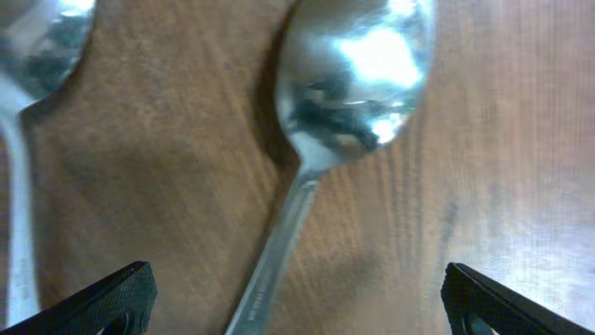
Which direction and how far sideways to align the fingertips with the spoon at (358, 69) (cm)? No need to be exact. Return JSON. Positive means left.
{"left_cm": -2}
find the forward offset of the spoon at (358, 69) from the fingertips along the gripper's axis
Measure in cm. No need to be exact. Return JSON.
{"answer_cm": 2}
